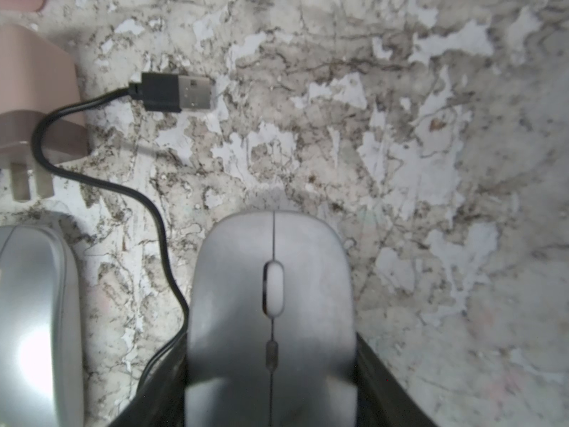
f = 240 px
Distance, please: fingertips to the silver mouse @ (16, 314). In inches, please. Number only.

4.2

